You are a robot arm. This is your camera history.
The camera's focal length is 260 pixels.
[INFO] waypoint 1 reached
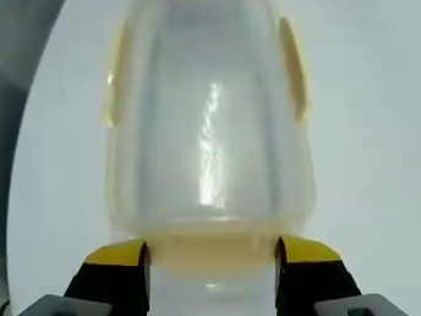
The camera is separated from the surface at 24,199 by twenty-one centimetres.
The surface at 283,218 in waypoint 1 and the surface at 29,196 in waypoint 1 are twenty-three centimetres apart.
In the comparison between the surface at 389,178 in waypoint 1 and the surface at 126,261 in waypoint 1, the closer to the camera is the surface at 126,261 in waypoint 1.
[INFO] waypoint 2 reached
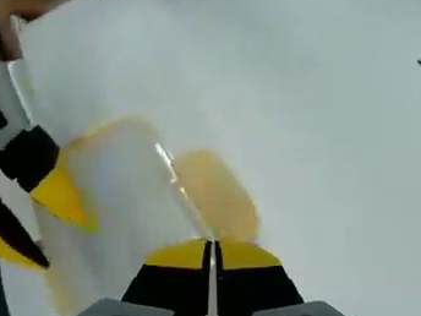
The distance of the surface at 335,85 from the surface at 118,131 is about twenty-five centimetres.
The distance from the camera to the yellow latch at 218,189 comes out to twenty-three centimetres.
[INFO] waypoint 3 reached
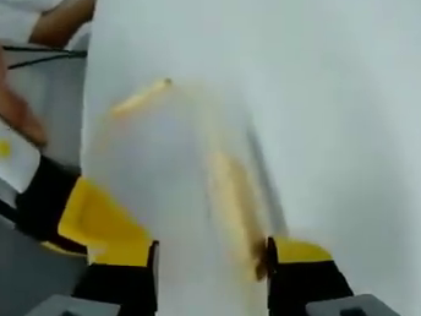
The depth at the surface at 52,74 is thirty-two centimetres.
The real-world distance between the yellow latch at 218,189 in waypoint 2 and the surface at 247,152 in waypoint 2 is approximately four centimetres.
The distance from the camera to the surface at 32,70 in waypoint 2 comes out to thirty-four centimetres.
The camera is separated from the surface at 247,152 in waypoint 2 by twenty-four centimetres.
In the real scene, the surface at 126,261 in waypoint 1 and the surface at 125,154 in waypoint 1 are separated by eleven centimetres, point to point.
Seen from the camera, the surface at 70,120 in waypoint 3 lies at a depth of thirty-three centimetres.
